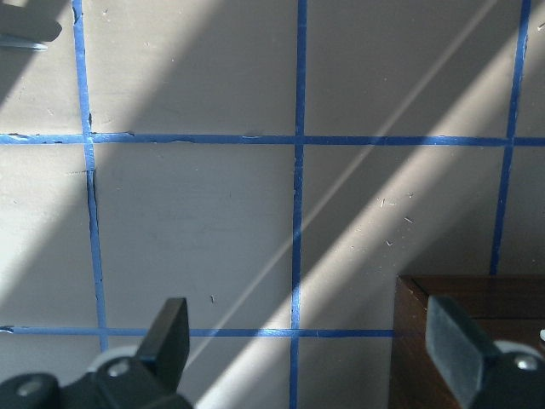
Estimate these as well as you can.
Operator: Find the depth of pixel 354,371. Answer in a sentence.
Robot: The photo places pixel 354,371 at a depth of 0.505 metres.
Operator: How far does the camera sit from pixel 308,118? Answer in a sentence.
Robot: The camera is separated from pixel 308,118 by 0.445 metres.
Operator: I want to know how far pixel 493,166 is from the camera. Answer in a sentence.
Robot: The range from the camera to pixel 493,166 is 0.457 metres.
